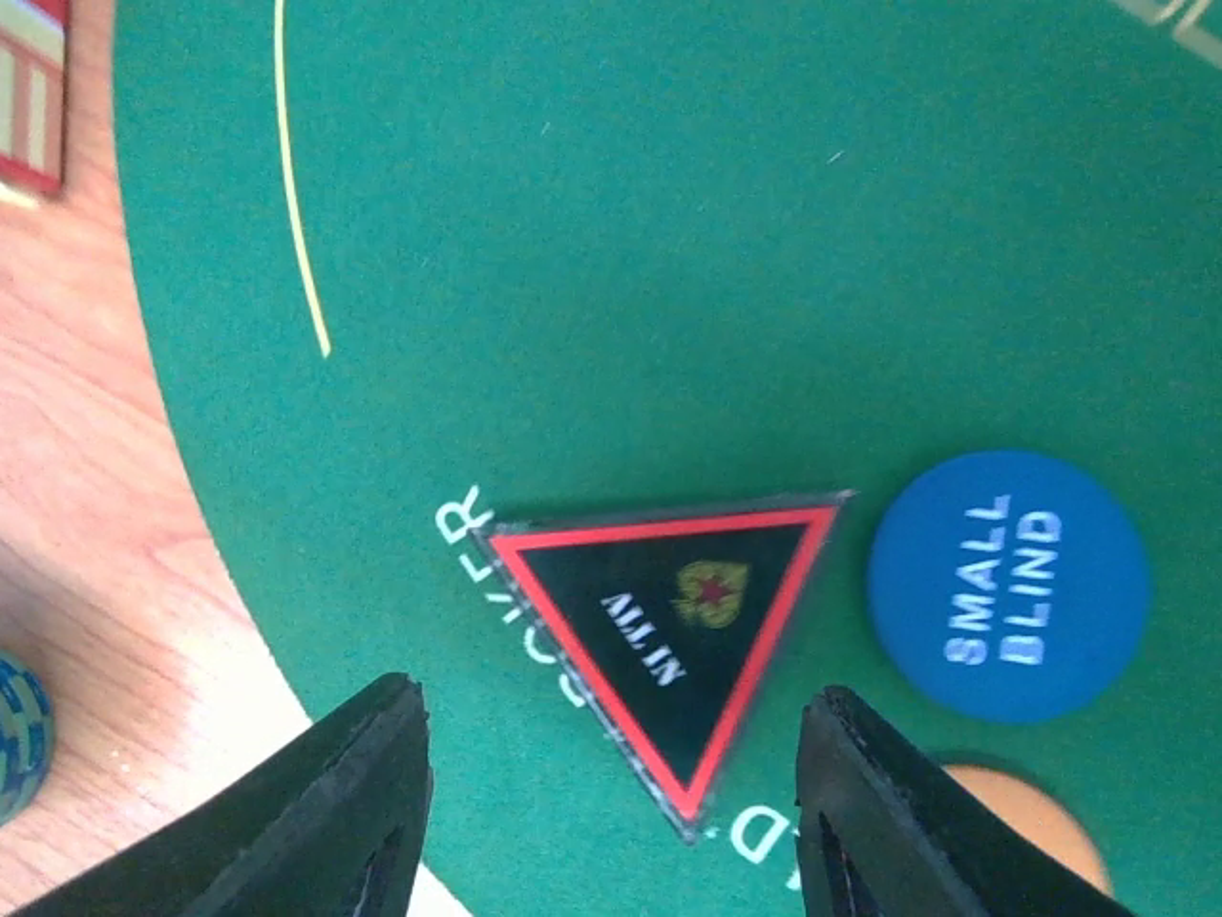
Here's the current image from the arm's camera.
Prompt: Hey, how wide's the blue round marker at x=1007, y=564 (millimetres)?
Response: 49 millimetres

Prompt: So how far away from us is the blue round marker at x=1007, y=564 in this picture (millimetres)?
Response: 134 millimetres

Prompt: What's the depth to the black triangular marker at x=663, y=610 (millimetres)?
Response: 133 millimetres

